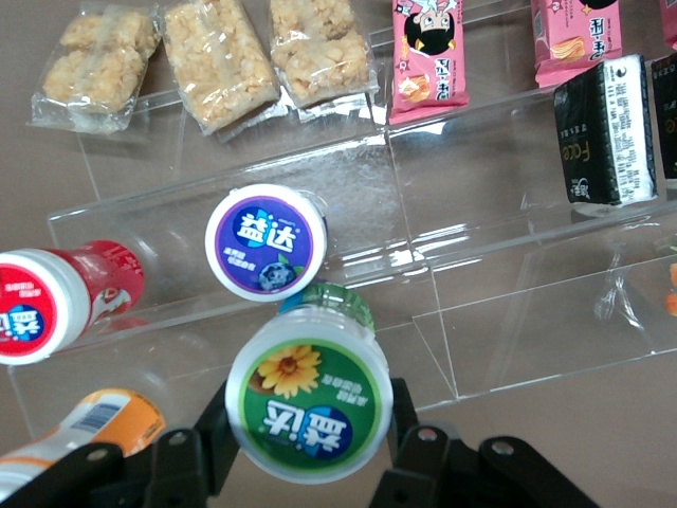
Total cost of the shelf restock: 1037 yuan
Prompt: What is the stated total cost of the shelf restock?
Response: 1037 yuan

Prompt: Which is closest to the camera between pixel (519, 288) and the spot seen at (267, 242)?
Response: spot seen at (267, 242)

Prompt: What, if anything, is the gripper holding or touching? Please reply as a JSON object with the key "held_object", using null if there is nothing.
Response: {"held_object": "canister with a green label showing a yellow flower"}

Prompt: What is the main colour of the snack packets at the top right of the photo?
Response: The snack packets are pink.

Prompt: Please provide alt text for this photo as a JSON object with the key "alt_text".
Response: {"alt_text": "Gum canisters, wrapped snacks and small boxes on and around clear plastic trays, seen from above a black gripper."}

